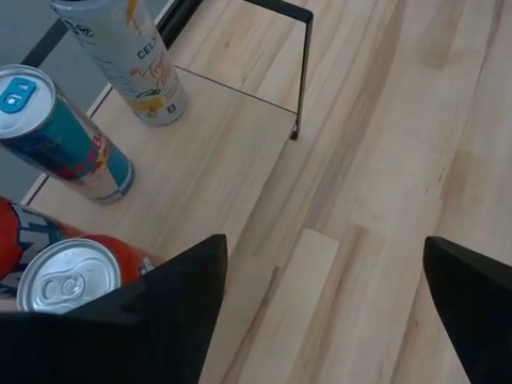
Query: With image x growing to the right, if the target is the tall silver can located at <112, 27> and the gripper is at the blue-topped can located at <19, 112>, is the error (target x minus gripper x) positive or negative?
1. positive
2. negative
Result: 1
Query: To touch the tall silver can located at <112, 27> and then the blue-topped can located at <19, 112>, should the gripper travel to the left or right?
1. right
2. left
Result: 2
Query: If a wipe transition reveals the image starting from the right edge, is the gripper revealed after or before the red aluminium drink can located at <93, 262>?
1. before
2. after
Result: 1
